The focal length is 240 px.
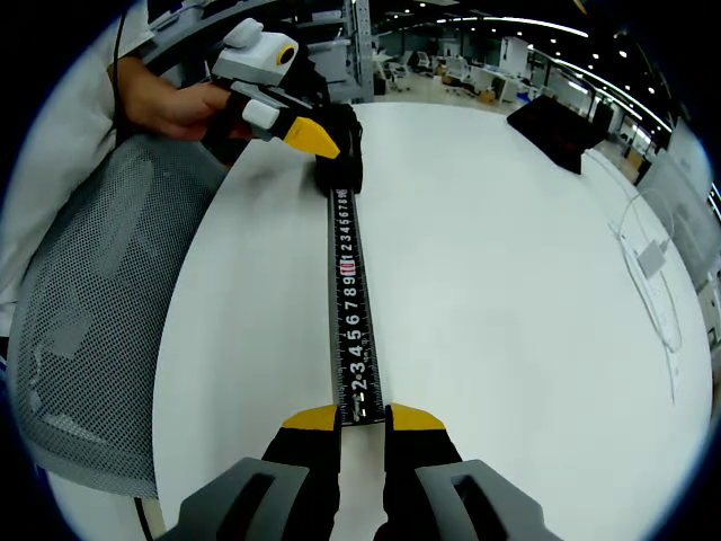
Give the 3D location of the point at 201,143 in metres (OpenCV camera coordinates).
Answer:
(-0.257, -0.226, 0.258)

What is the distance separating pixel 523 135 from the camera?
0.356m

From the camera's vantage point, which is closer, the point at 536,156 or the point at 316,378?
the point at 316,378

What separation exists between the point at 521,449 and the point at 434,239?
174 millimetres

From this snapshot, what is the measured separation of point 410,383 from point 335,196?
16.7cm

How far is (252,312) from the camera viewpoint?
0.527ft

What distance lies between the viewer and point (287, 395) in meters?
0.130

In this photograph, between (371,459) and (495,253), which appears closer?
(371,459)

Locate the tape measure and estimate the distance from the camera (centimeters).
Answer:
[340,168], 19.8 centimeters

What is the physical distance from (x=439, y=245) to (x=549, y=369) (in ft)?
0.436

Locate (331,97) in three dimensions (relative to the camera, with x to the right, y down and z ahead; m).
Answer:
(-0.139, -0.810, 0.774)

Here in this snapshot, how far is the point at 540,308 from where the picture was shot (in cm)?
15.3

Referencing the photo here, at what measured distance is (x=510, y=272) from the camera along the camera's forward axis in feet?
0.563

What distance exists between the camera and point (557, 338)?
13.8 cm

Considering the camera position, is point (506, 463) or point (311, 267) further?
point (311, 267)

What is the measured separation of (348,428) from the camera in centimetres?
11.9

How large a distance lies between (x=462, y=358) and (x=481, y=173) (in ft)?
0.780

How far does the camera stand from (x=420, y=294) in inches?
6.45
